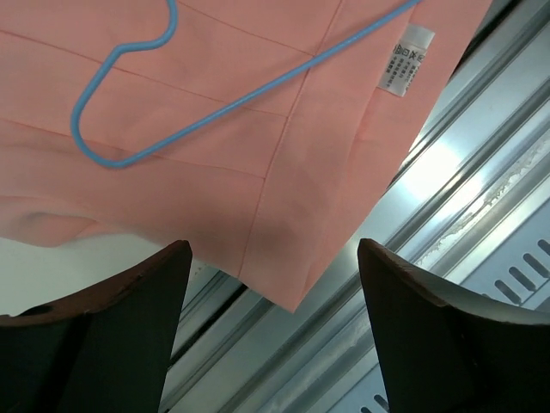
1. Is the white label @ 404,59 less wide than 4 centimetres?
Yes.
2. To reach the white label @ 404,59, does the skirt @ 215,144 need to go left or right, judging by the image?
right
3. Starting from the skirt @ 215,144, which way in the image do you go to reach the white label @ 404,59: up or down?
up
